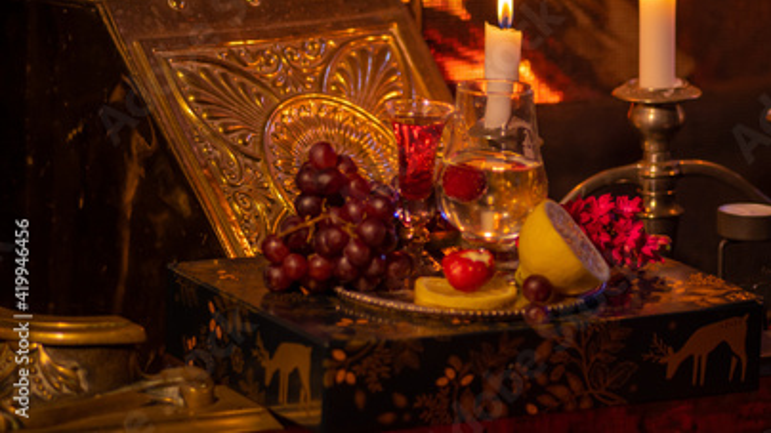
- range to the crystal goblet near x=416, y=166: 5.2 ft.
- the brass candlestick observed depth: 6.0 ft.
- measured distance the white candle near x=502, y=54 to the silver tray near x=464, y=313: 0.9 ft.
